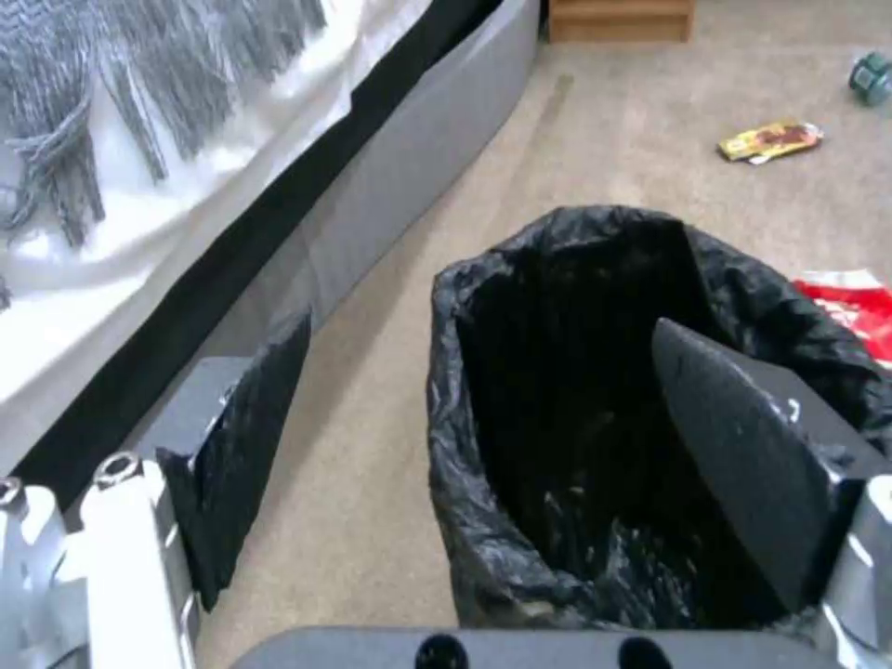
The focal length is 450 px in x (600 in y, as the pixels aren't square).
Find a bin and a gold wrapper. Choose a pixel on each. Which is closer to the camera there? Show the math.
Bin: at (576, 389), depth ≈ 42.4 cm
Gold wrapper: at (769, 140), depth ≈ 88.5 cm
Depths: 42.4 < 88.5
Closer: bin
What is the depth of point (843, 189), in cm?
79.3
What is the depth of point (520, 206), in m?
0.90
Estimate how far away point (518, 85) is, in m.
1.14
